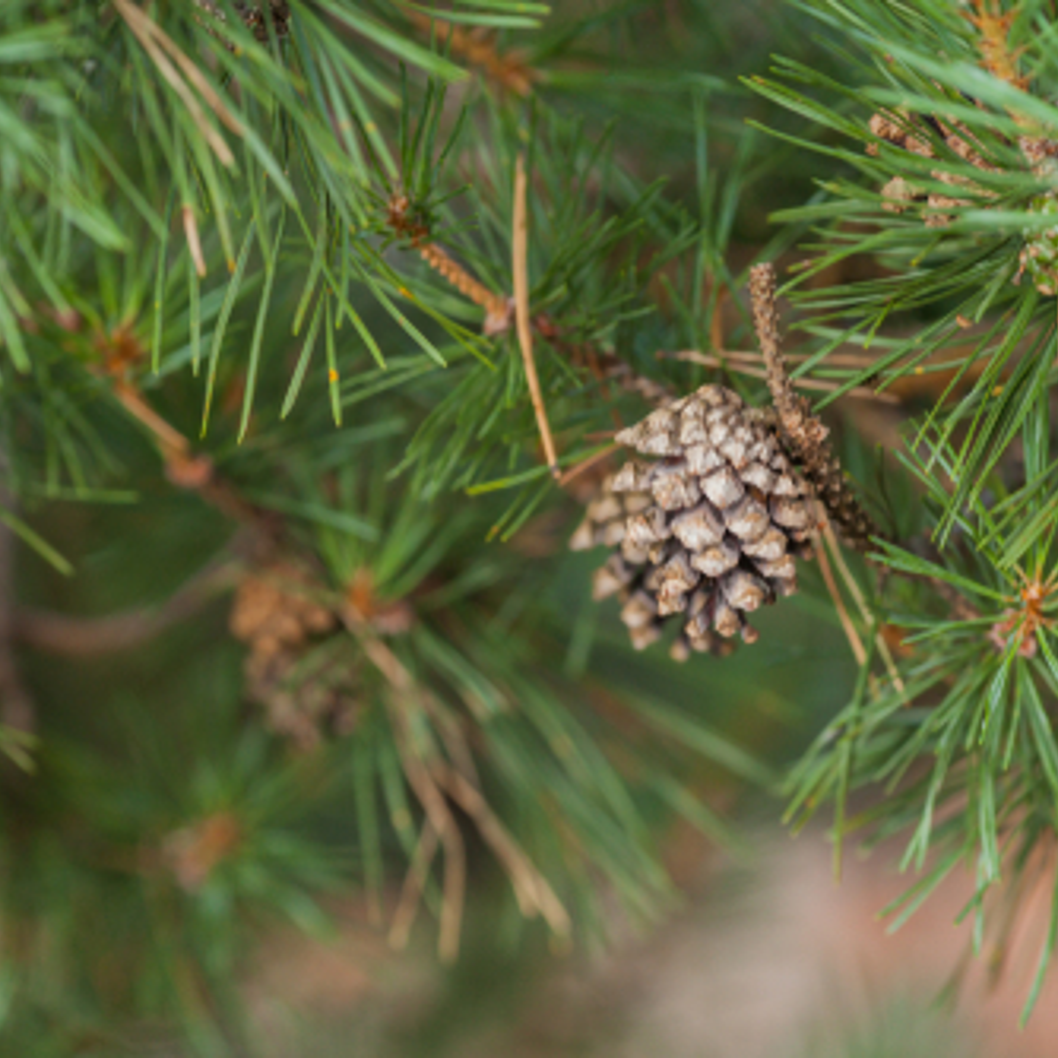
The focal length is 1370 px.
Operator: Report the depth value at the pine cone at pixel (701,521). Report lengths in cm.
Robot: 22.6 centimeters.
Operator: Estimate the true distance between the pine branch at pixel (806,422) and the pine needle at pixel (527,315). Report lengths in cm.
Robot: 5.7 centimeters.
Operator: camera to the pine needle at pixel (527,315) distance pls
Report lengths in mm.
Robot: 248 millimeters.
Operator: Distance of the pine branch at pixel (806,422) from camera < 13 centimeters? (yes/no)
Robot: No.
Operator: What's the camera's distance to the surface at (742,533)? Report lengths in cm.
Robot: 22.5 centimeters.
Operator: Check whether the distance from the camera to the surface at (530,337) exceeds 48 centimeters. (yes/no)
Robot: No.
